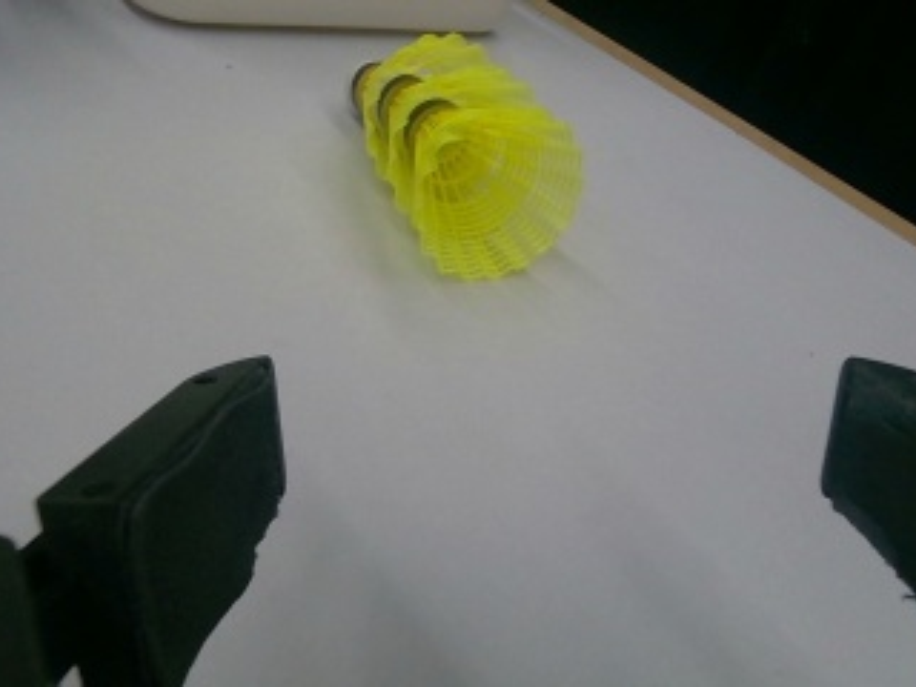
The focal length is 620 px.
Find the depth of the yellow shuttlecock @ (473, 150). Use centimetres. 24.1 centimetres
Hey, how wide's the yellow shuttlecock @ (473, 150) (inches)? 2.5 inches
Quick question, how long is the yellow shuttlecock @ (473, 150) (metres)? 0.100 metres
